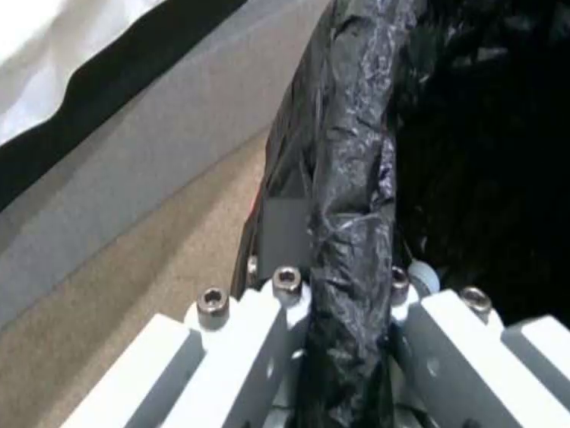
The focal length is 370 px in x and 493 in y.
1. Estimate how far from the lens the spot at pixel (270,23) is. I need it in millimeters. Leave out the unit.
556
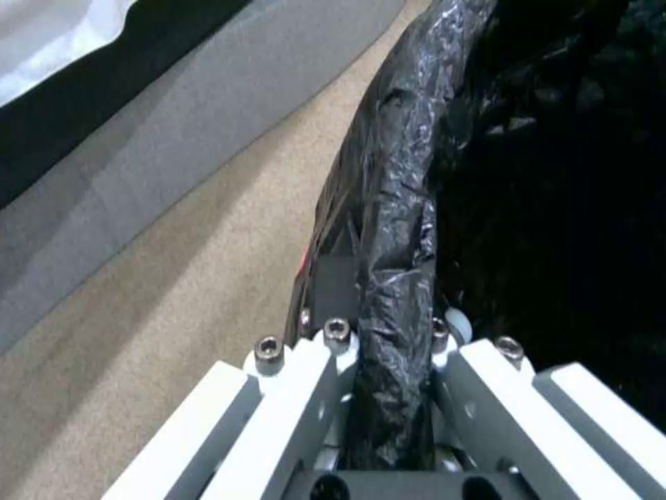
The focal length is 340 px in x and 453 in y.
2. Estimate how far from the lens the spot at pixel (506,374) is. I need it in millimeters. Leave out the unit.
78
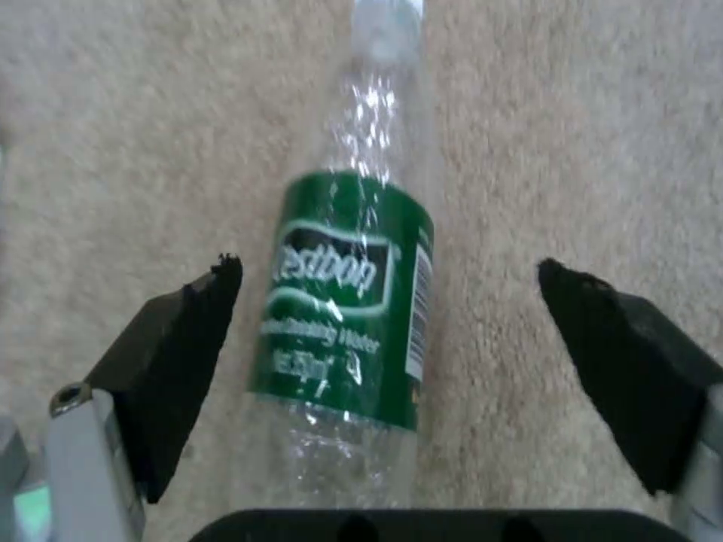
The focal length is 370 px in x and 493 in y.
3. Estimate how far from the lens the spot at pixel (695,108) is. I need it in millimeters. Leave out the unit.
209
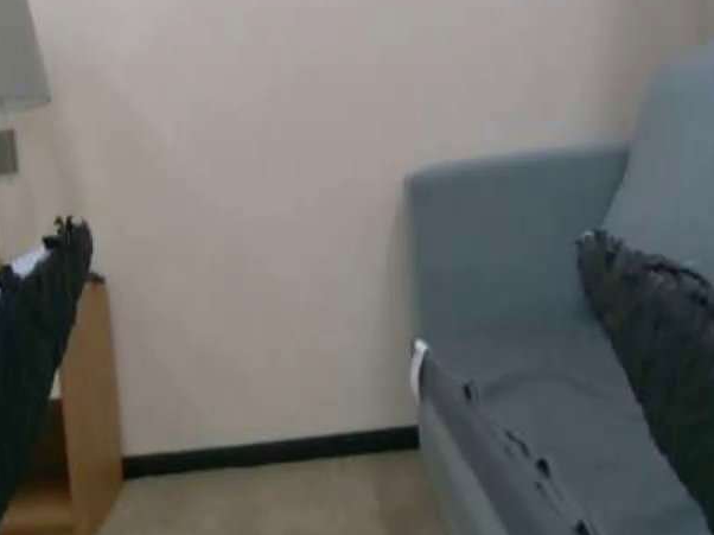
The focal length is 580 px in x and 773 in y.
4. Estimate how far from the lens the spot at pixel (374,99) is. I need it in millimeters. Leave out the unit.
1550
